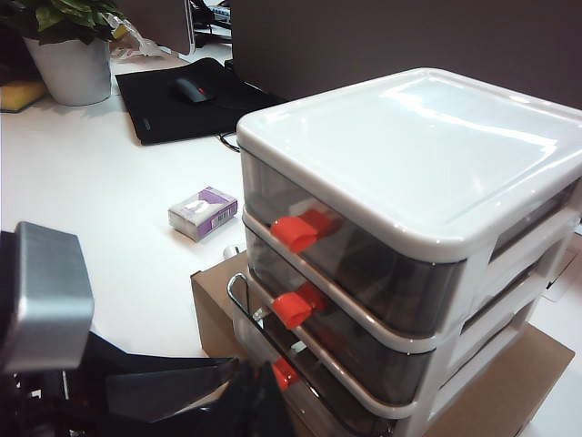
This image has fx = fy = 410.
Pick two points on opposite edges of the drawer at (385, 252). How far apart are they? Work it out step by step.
True span: about 18.9 cm
Opposite edges: (246, 252), (563, 252)
Span in pixels = 563 - 246 = 317 px
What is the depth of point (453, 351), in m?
0.19
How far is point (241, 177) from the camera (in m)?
0.65
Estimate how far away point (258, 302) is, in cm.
26.3
